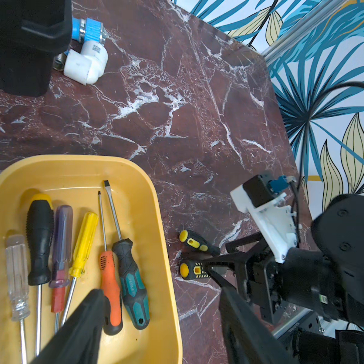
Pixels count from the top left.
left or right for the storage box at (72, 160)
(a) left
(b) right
a
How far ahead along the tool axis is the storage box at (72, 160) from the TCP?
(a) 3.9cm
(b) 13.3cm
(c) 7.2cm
b
